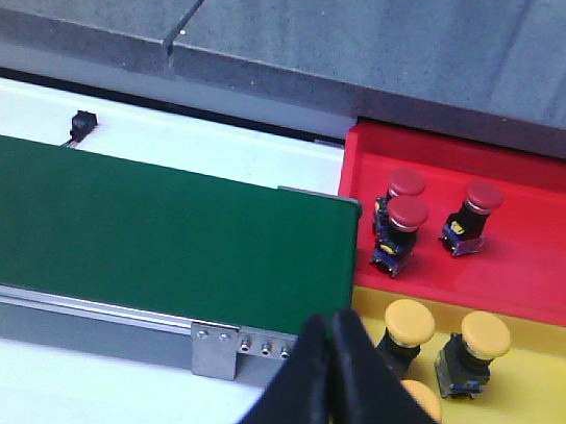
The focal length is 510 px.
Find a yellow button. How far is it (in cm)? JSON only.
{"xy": [410, 321], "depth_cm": 37.6}
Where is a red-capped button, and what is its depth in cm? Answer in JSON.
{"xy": [405, 182], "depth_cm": 49.1}
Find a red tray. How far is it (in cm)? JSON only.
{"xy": [560, 262], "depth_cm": 55.8}
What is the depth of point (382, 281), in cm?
46.1
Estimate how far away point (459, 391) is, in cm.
40.9
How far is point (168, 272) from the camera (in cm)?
38.0
